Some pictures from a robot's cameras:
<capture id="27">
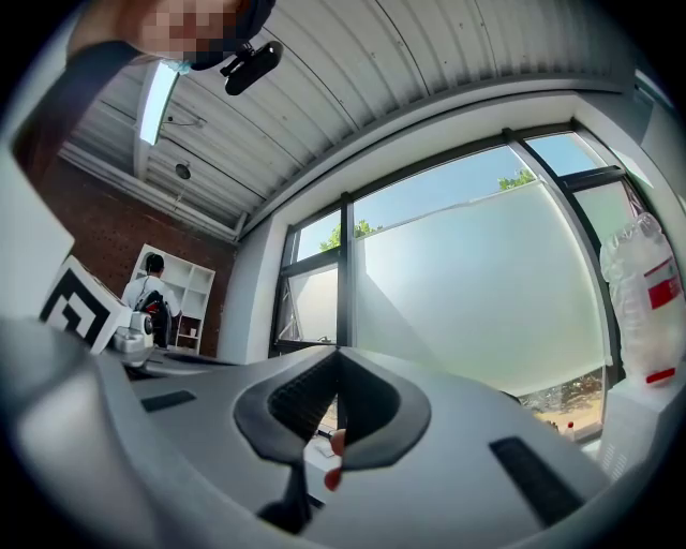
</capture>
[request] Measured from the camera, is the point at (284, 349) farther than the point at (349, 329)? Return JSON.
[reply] {"answer": true}
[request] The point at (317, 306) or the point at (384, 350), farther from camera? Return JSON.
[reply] {"answer": "point at (317, 306)"}
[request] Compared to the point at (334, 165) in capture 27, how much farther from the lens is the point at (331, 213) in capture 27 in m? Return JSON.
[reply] {"answer_m": 0.42}
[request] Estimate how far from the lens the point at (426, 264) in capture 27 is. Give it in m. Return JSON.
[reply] {"answer_m": 1.01}
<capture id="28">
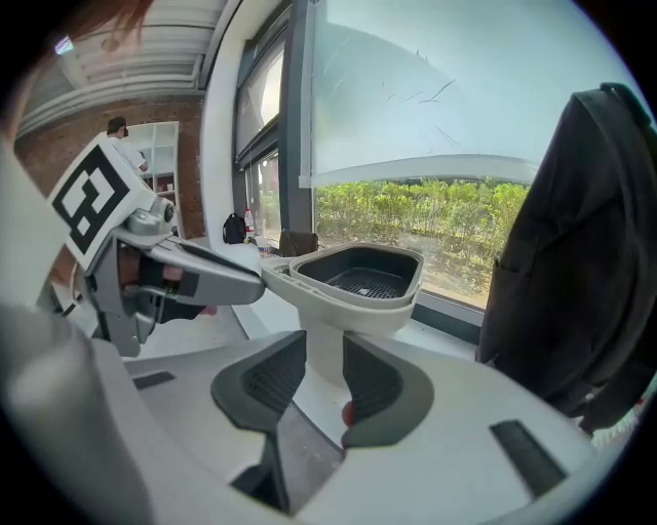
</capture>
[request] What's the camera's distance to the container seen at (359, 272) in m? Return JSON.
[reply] {"answer_m": 0.35}
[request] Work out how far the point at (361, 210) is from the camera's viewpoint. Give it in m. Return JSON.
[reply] {"answer_m": 0.53}
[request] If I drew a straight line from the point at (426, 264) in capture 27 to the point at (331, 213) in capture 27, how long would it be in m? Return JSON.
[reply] {"answer_m": 1.26}
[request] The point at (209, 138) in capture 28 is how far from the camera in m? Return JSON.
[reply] {"answer_m": 0.93}
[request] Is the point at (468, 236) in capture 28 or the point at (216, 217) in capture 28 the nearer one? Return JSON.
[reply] {"answer": "point at (468, 236) in capture 28"}
